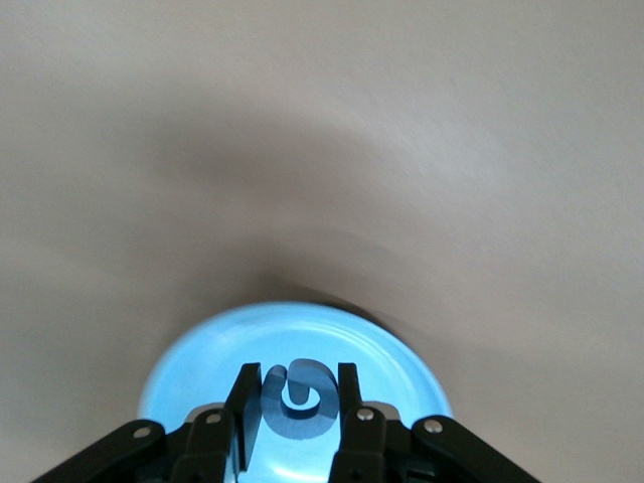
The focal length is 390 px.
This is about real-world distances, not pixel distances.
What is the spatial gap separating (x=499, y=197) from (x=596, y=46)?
0.295 feet

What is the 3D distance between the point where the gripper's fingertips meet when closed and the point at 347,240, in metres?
0.097

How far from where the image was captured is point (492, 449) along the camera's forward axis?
0.098 m

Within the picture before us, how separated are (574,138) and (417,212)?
94mm

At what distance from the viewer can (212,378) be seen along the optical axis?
0.837 ft

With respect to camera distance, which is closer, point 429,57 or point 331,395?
point 331,395

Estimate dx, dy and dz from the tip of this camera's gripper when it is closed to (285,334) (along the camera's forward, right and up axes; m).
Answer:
(0.081, -0.014, 0.002)

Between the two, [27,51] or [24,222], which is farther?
[24,222]

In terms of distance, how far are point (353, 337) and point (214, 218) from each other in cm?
11.2

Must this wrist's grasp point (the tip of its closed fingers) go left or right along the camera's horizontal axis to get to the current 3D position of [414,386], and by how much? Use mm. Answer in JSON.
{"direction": "right", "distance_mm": 66}

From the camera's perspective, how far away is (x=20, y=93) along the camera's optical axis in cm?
22.6

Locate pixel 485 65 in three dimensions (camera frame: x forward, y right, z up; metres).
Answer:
(0.208, 0.087, 0.095)

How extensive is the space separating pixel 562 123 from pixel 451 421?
182 mm

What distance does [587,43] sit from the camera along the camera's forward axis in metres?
0.202

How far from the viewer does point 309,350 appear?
0.246 meters

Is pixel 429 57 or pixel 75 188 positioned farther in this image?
pixel 75 188

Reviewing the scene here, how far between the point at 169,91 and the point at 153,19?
0.038 m

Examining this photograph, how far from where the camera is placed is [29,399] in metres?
0.275

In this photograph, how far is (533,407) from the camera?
0.824ft

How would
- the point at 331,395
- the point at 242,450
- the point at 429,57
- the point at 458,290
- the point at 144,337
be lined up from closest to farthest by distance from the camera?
the point at 242,450 < the point at 331,395 < the point at 429,57 < the point at 458,290 < the point at 144,337

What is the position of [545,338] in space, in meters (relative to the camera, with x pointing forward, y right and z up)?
(0.240, 0.138, -0.059)

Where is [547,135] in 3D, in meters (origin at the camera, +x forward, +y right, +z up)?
(0.214, 0.124, 0.060)

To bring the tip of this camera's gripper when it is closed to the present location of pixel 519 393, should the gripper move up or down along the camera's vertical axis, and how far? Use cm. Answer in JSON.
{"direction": "down", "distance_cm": 3.8}

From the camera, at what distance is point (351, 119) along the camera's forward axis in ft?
0.717

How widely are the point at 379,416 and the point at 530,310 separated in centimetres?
16.5

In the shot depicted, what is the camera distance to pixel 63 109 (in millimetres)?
227

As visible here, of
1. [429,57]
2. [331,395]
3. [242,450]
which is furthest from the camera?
[429,57]
